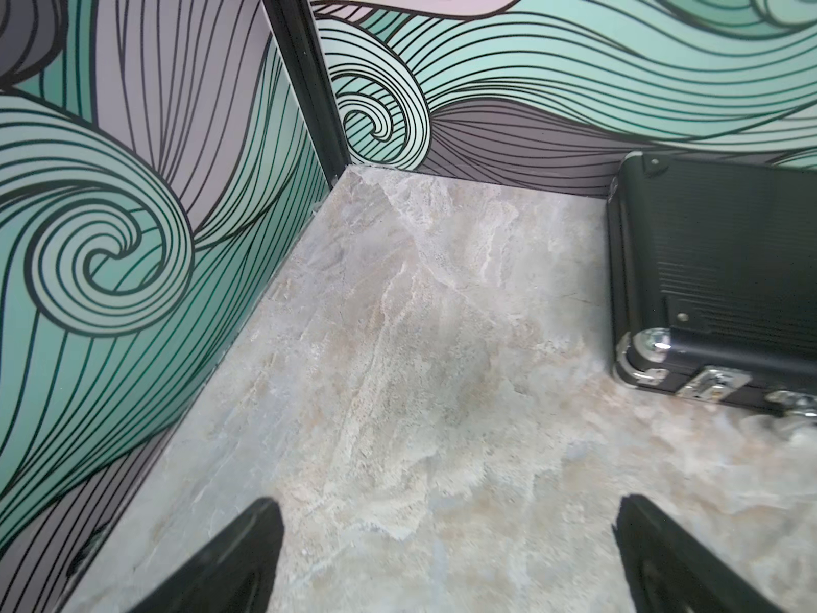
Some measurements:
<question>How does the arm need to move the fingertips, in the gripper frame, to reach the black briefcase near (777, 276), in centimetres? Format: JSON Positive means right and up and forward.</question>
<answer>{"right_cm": 22.6, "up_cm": 0.3, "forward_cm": 16.0}</answer>
